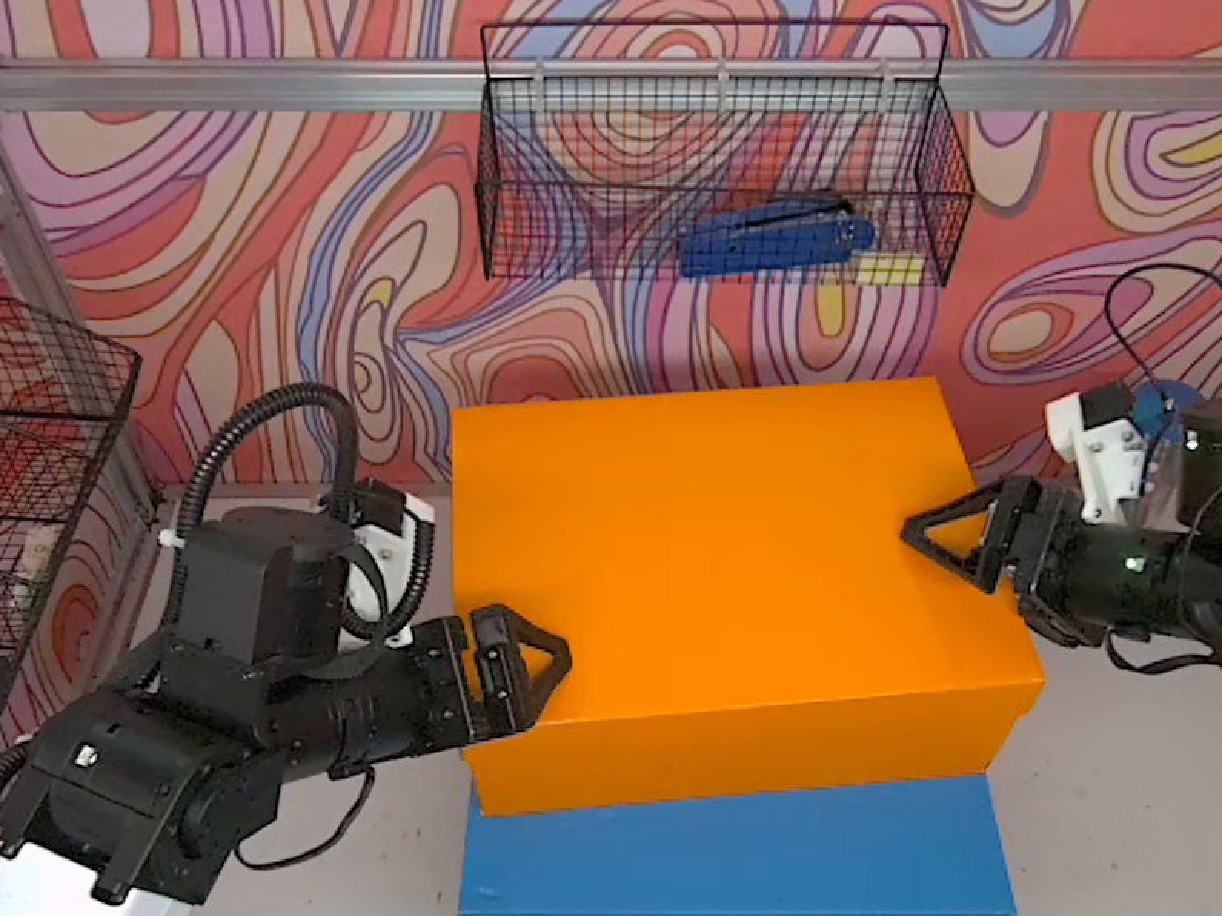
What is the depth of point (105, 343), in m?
0.858
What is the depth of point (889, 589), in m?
0.686
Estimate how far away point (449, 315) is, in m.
1.099
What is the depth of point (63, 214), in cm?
100.8
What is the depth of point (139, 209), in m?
1.008
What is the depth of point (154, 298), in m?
1.080
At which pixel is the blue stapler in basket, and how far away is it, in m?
(836, 232), 0.879 m
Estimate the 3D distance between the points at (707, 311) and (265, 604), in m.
0.739
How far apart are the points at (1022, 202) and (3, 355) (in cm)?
91.7
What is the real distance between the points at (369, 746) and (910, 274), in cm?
56.4
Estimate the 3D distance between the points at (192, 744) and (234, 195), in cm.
72.7
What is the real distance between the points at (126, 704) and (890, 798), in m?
0.469
